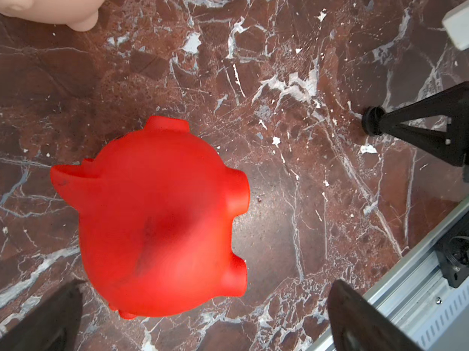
**Question:** lateral delta fingertips to the red piggy bank
I need it in cm.
**Answer:** left 2.2 cm

**Question:** Report the distance the red piggy bank lies ahead of the fingertips along the gripper's heading. I need it in cm.
**Answer:** 4.0 cm

